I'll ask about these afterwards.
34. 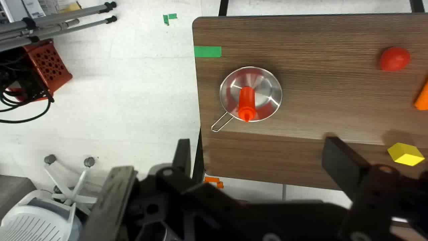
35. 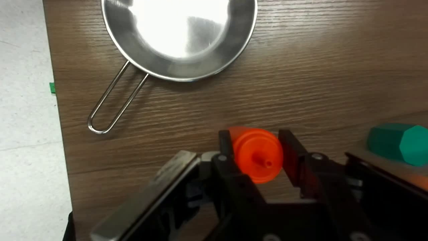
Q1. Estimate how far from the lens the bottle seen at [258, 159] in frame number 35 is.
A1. 5 inches

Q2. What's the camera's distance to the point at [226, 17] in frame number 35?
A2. 10 inches

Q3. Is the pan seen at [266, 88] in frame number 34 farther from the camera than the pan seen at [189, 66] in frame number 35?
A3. yes

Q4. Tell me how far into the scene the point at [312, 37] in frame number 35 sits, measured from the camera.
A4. 10 inches

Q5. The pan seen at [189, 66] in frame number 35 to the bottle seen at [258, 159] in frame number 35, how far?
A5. 6 inches

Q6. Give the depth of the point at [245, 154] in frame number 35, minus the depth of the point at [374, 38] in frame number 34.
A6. -12 inches

